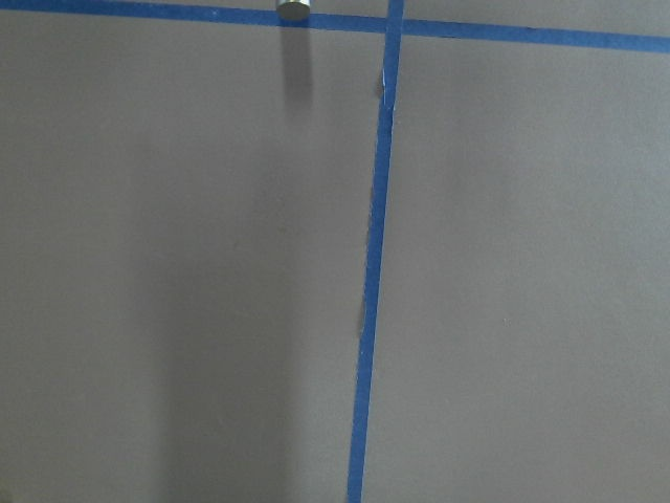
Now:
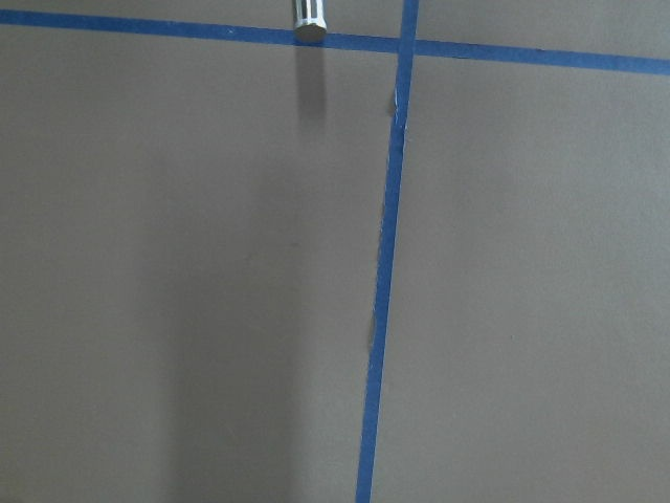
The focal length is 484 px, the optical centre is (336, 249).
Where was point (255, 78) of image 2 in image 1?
[240, 60]
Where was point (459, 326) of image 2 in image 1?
[450, 310]
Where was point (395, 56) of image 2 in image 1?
[382, 36]
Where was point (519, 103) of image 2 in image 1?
[509, 82]
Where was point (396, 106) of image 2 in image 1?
[383, 87]
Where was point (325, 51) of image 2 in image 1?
[310, 32]
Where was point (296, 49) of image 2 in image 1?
[282, 31]
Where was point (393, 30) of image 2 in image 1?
[380, 10]
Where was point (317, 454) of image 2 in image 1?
[308, 441]
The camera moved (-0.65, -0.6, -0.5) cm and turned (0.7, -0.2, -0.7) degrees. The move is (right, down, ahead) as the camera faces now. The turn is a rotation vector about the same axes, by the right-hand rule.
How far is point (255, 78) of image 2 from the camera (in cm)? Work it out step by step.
Match in image 1: (240, 60)
Lens distortion: small
With the camera's turn undone = (240, 60) rotated by (-0.7, 0.2, 0.7) degrees = (244, 66)
Parallax in y = 66 - 78 = -12 px
Pixels from centre = 66 - 249 = -183 px
Depth = (focal length × move down - pixels from centre × move ahead) / parallax = (484 × (-0.6) - (-183) × (-0.5)) / (-12) = (-290.4 - 91.5) / (-12) = -381.9 / (-12) = 31.8 cm
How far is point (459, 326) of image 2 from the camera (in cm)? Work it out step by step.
Match in image 1: (450, 310)
Lens distortion: small
With the camera's turn undone = (450, 310) rotated by (-0.7, 0.2, 0.7) degrees = (451, 317)
Parallax in y = 317 - 326 = -9 px, too small to triangulate
Depth by eye ≈ 32.2 cm
